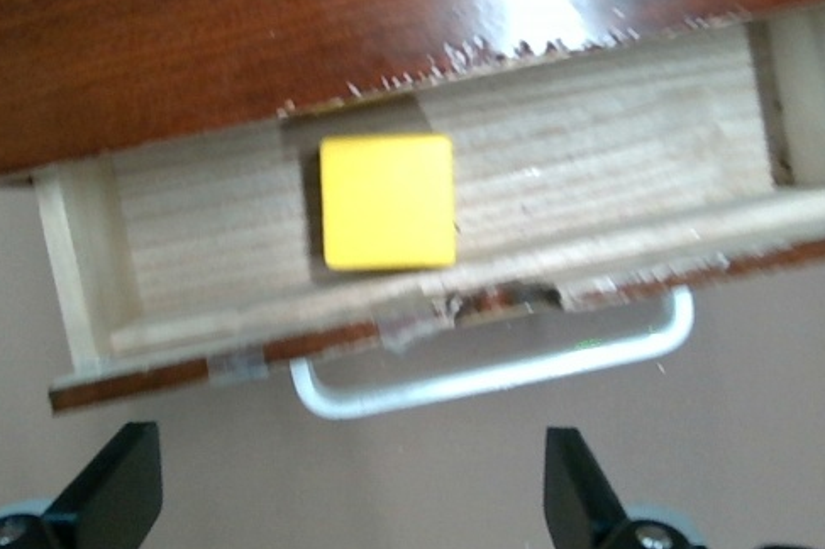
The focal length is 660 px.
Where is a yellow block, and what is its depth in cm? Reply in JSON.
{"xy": [388, 183], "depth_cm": 24.9}
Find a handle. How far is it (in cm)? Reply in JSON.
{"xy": [332, 404], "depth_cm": 26.6}
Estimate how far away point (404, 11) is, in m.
0.210
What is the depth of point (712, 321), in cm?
42.1
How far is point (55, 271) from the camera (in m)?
0.246
